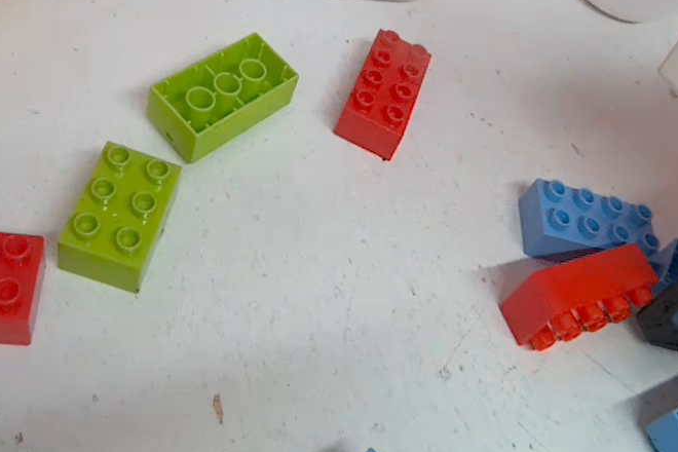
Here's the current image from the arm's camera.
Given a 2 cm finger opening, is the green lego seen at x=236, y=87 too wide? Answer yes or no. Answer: yes
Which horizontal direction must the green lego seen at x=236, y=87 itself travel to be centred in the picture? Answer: right
